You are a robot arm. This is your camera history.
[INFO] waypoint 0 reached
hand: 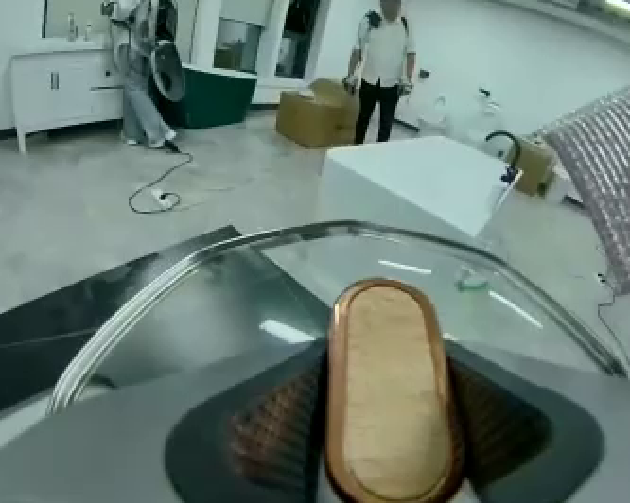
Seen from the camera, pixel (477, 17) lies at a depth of 9.5 feet.
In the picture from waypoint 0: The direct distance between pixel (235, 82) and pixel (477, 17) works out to 12.0 feet.
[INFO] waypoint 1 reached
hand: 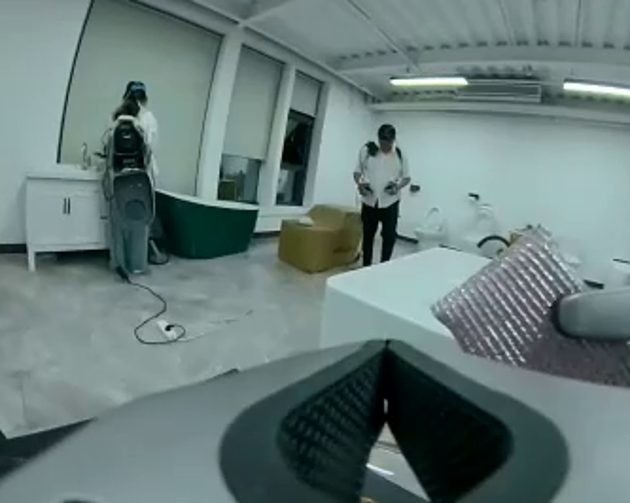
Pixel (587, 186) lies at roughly 9.2 feet from the camera.
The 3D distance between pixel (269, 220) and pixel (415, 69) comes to 9.7 feet.
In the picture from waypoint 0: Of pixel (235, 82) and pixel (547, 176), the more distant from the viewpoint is pixel (547, 176).
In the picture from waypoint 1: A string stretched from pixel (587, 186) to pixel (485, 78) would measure 7.2 feet.
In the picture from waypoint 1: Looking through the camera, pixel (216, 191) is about 11.6 feet away.
